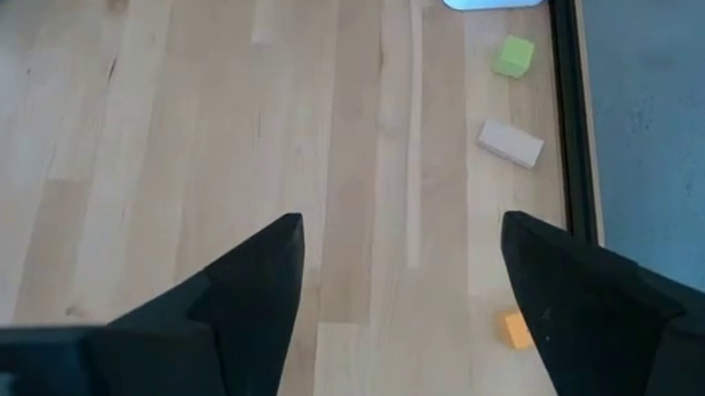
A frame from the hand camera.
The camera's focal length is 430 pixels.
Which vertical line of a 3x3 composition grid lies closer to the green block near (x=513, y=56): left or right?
right
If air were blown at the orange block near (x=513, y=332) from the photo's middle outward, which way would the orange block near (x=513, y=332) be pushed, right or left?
right
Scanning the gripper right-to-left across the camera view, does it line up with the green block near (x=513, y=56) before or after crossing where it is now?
before
